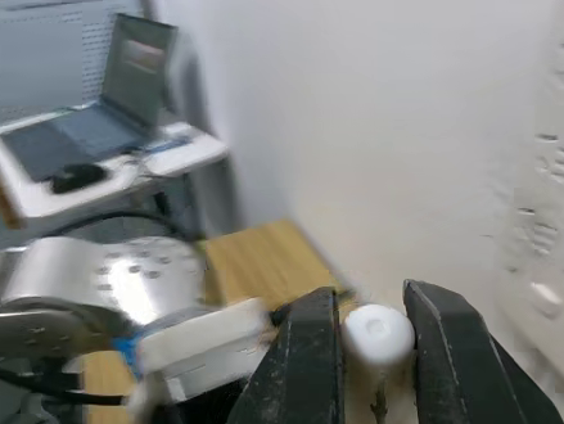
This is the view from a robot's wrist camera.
> Next: depth of pixel (54,287) minus depth of the mosquito repellent heater at (377,332).
20.7 cm.
> I'd like the distance from the camera to pixel (407,375).
8.7 cm.
> What is the depth value of pixel (562,282)?
24.1 cm.
> What's the depth of pixel (360,423) in this frame?
9.3 cm.
> How far apart are the mosquito repellent heater at (377,332) and pixel (278,284) in real space, point to point?
53.8 cm.
> Of pixel (536,90) and pixel (170,162), which sits deeper in the scene?
Pixel (170,162).
> Tell me how far into the scene pixel (278,284) sits, measured from the camera.
62.0 cm.
> Any idea how far pixel (360,423) is from pixel (407,375)?
1.4 cm.
